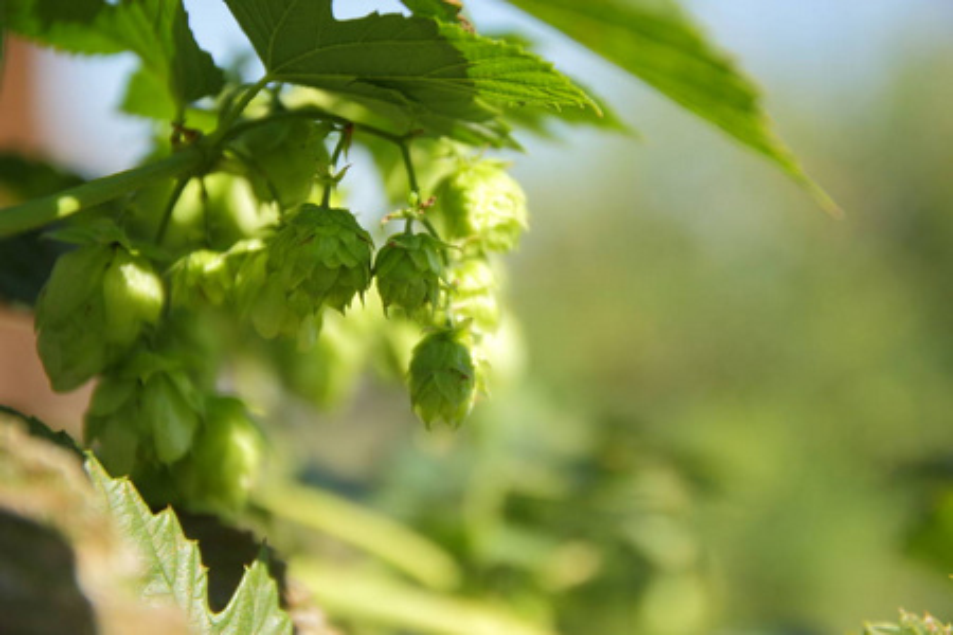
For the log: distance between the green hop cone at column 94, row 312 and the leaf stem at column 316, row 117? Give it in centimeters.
6.2
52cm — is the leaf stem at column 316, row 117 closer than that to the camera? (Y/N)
Y.
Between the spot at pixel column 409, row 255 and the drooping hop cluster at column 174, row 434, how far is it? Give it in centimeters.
7.0
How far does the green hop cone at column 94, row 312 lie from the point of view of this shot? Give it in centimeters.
36.1
